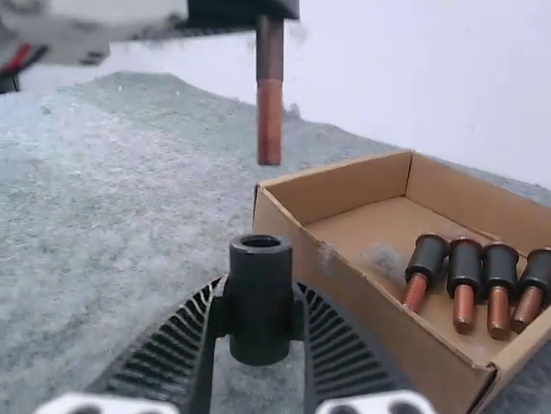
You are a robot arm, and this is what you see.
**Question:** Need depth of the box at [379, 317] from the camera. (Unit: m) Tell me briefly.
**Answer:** About 0.163 m from the camera.

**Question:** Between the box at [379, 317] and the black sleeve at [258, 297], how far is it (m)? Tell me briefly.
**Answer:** Straight line: 0.074 m.

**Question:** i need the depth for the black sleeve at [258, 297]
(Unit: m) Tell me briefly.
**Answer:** I'd say 0.109 m.

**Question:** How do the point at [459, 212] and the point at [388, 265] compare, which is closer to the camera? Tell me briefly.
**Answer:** I'd say the point at [388, 265].

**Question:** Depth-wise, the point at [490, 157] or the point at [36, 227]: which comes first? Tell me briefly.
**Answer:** The point at [36, 227].

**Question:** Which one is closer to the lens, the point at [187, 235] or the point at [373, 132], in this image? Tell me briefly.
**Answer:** The point at [187, 235] is nearer the lens.

